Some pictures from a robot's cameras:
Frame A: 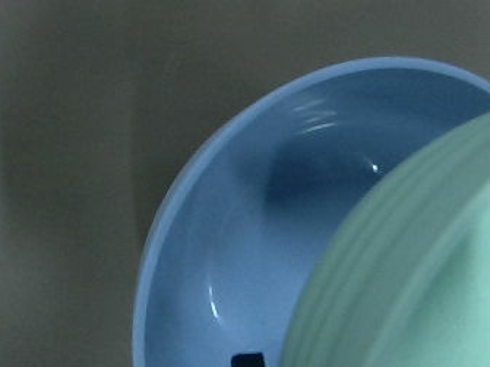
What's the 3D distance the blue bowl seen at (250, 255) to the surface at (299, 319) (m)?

0.125 m

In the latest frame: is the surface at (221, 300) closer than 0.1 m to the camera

nope

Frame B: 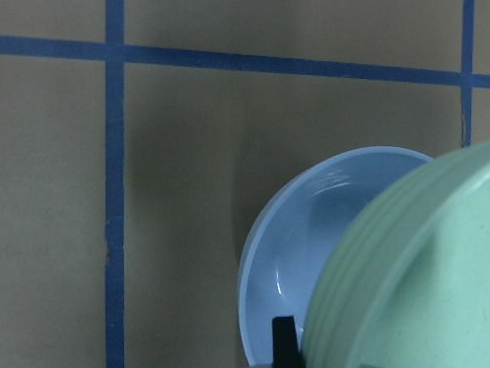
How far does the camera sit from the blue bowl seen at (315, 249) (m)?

0.308 m

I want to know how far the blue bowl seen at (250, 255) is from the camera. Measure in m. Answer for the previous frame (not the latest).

0.267 m

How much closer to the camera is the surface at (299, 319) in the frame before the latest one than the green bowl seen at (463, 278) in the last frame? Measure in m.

0.033 m

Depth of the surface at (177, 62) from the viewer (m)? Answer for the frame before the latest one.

0.255 m

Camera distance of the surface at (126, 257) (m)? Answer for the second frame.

0.290 m

